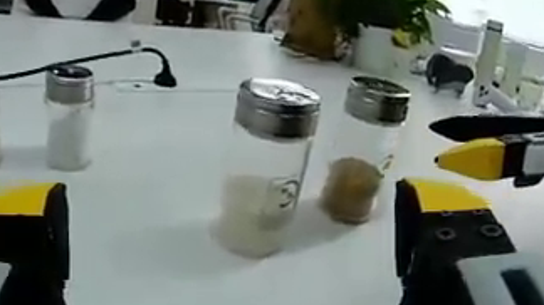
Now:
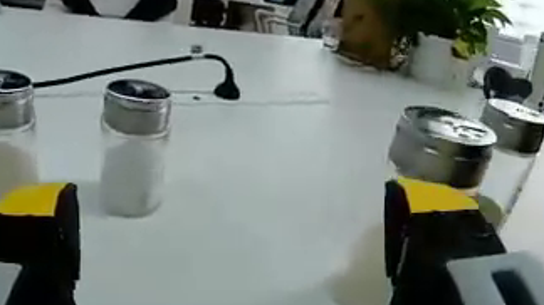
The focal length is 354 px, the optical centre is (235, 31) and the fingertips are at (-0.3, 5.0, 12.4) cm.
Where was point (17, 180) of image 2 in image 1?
out of view
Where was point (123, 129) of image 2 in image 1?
[58, 101]
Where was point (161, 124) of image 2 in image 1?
[86, 95]
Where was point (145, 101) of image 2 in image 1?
[76, 80]
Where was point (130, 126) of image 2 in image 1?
[63, 97]
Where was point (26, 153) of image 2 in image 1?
out of view
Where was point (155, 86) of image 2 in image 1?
[83, 68]
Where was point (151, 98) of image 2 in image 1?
[80, 77]
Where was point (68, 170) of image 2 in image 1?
[23, 140]
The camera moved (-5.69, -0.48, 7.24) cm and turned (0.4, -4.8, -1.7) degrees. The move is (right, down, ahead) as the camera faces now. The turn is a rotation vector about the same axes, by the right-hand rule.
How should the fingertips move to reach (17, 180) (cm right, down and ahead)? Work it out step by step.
Same point in image 1: out of view, so can't triangulate
Estimated depth: about 17.2 cm
Right of the camera: about -13.3 cm
Down from the camera: about 9.1 cm
Offset = (right, down, depth) - fingertips = (-13.3, 9.1, 17.2) - (-0.3, 5.0, 12.4) = (-13.0, 4.1, 4.8) cm
Would the fingertips close on that exact spot? no
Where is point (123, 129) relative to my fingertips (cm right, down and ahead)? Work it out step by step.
Same point in image 1: (58, 101)
Lens distortion: noticeable, but triangulation still works here
Without the rotation = (58, 101) rotated by (-0.4, 4.8, 1.7) degrees = (92, 96)
Disparity in y = 96 - 129 = -33 px
Pixels from centre = 96 - 31 = 65 px
Depth = (focal length * move down - pixels from centre * move ahead) / disparity = (354 * (-0.48) - 65 * 7.24) / (-33) = (-169.92 - 470.6) / (-33) = -640.52 / (-33) = 19.4 cm
Right of the camera: about -6.6 cm
Down from the camera: about 5.8 cm
Offset = (right, down, depth) - fingertips = (-6.6, 5.8, 19.4) - (-0.3, 5.0, 12.4) = (-6.3, 0.8, 7.0) cm
Would the fingertips close on that exact spot? no
